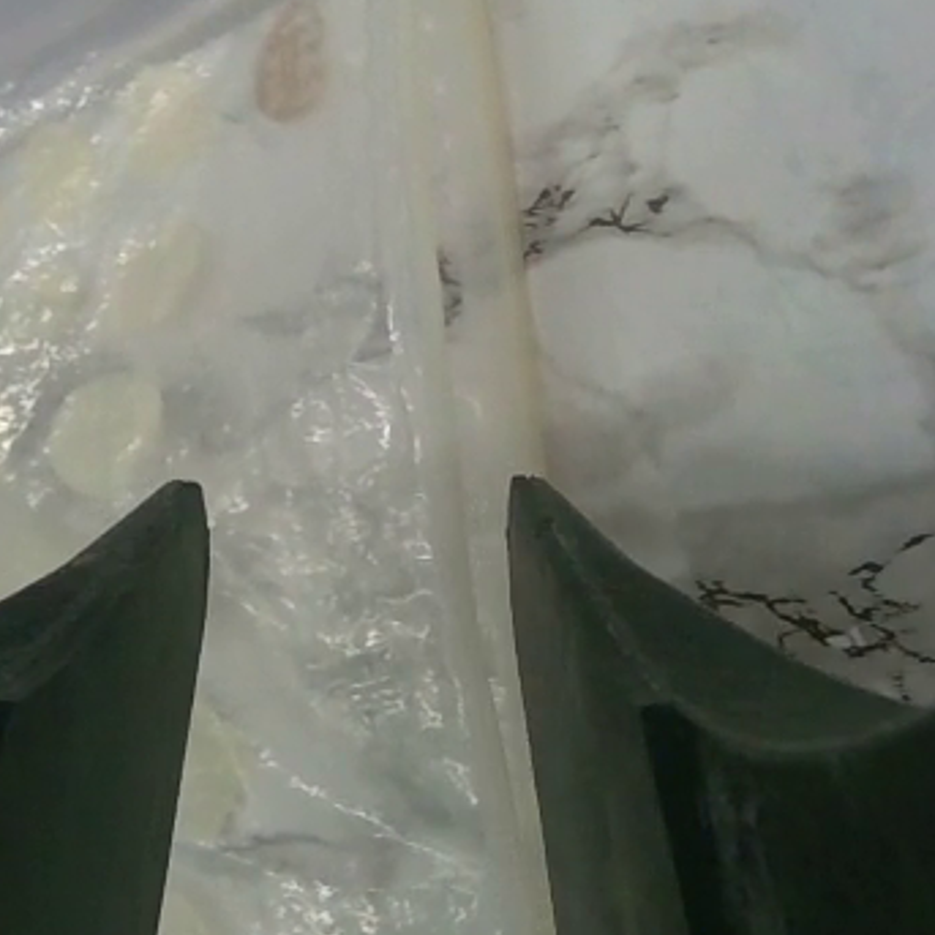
> What depth does the camera see the zipper @ x=432, y=115 at?
approximately 21.6 centimetres
> How far apart sideways are the gripper tips and the zipper @ x=432, y=115, and in what direction?
right 1.4 centimetres
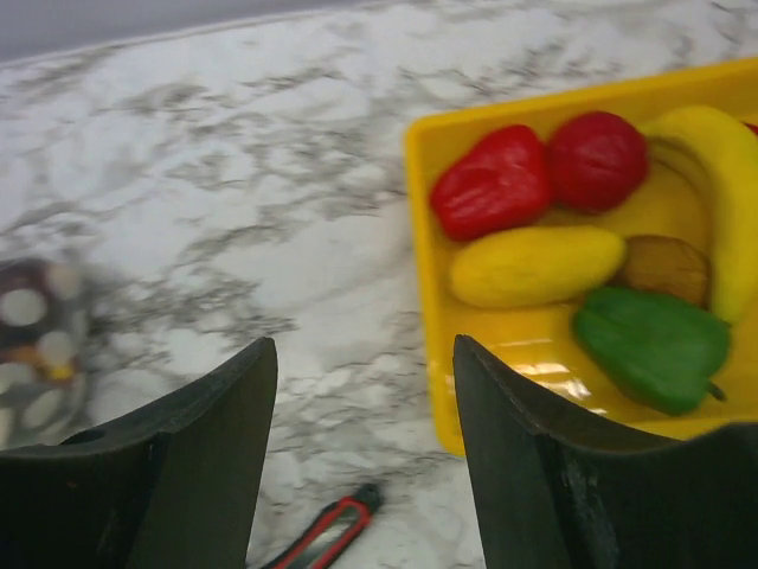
> What depth does the camera see the yellow tray @ x=425, y=296 at?
approximately 31.9 centimetres
> How far apart sideways are the gripper tips and the yellow tray @ x=425, y=296, and in what direction?
right 3.7 centimetres
